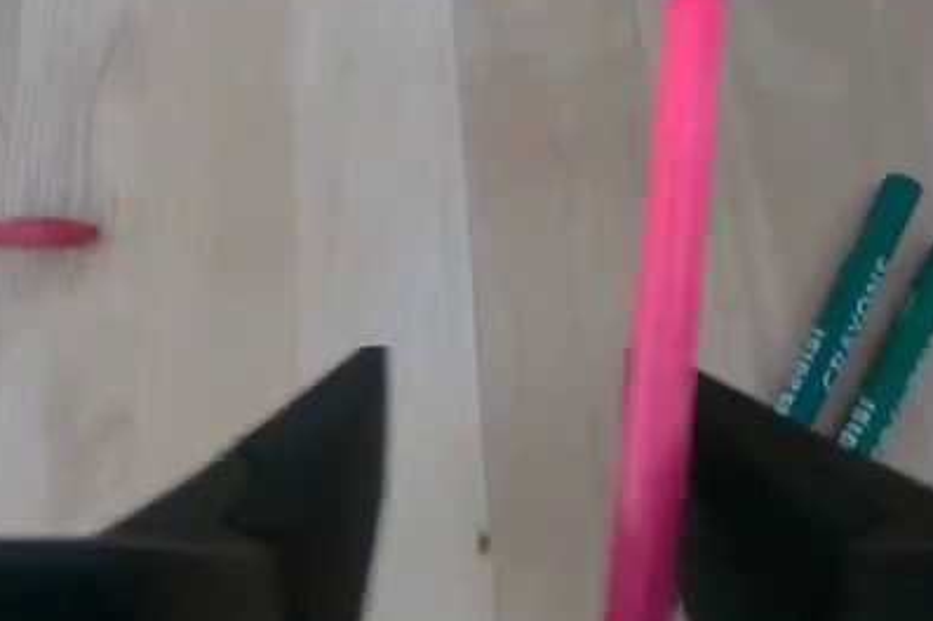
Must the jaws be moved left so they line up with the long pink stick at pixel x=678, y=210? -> No.
